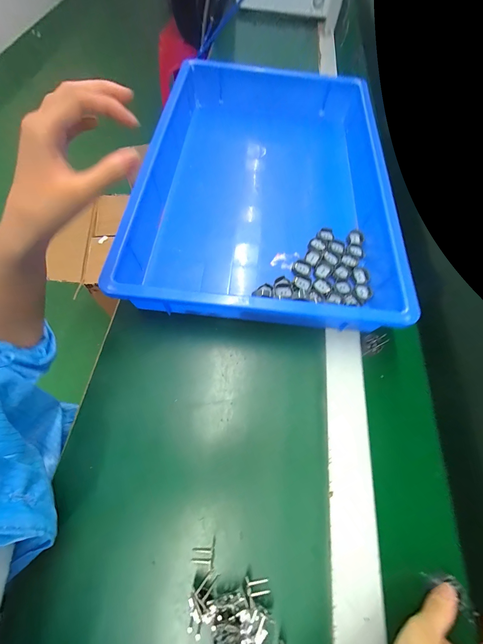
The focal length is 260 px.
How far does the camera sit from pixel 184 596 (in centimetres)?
25.5

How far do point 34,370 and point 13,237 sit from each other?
15.8 centimetres

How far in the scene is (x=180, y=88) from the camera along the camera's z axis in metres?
0.477

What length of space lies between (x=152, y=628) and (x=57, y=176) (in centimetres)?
40.6

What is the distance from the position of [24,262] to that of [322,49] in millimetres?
1041

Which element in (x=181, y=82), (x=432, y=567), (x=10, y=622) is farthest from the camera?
(x=181, y=82)

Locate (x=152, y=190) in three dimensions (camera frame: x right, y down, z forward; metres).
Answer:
(-0.134, -0.198, 0.386)

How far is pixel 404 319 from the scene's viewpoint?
29.2cm

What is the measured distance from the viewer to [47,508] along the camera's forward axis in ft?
0.710

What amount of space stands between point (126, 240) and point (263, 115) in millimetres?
470

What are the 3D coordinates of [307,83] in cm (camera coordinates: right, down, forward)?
(13.7, -49.9, 53.7)

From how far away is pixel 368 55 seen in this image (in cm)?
74.4

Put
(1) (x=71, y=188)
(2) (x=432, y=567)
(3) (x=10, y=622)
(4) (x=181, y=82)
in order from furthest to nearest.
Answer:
(4) (x=181, y=82)
(2) (x=432, y=567)
(3) (x=10, y=622)
(1) (x=71, y=188)

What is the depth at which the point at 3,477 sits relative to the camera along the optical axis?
0.181 m

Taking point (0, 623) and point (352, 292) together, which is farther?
point (352, 292)

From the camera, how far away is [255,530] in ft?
0.934

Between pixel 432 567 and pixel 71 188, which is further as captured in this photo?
pixel 432 567

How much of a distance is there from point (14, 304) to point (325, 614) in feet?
1.373

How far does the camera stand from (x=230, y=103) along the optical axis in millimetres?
553

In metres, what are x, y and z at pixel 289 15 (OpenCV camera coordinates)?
(0.146, -0.927, 0.774)

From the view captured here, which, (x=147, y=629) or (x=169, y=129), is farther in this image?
(x=169, y=129)

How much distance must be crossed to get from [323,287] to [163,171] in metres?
0.317

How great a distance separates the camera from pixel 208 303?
0.292 metres
